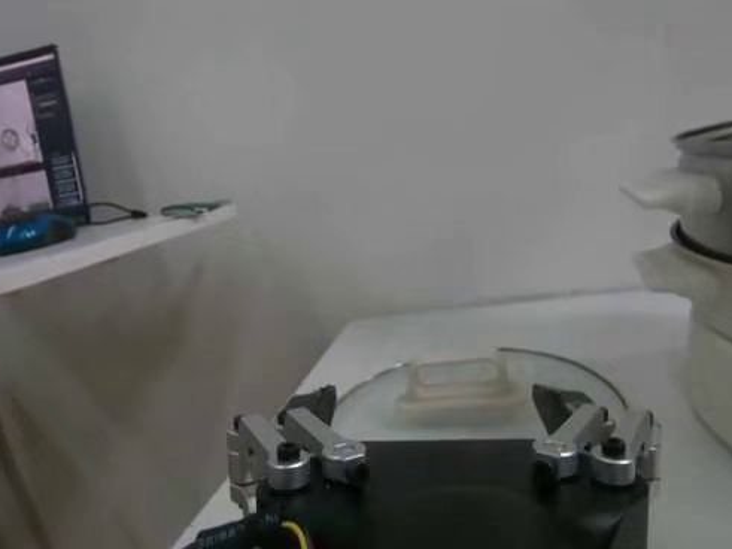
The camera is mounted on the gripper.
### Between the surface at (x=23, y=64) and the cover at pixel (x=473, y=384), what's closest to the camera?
the cover at pixel (x=473, y=384)

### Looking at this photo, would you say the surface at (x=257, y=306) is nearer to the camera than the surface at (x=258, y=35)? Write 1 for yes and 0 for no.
0

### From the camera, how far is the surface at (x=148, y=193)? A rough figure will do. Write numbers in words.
eight hundred thirty-eight millimetres

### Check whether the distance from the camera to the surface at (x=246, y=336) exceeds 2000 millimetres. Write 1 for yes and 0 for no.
0

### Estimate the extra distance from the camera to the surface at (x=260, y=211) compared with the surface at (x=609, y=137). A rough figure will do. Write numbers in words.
one hundred seventy-eight millimetres

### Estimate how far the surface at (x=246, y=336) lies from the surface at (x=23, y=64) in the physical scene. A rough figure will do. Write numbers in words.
five hundred twenty millimetres

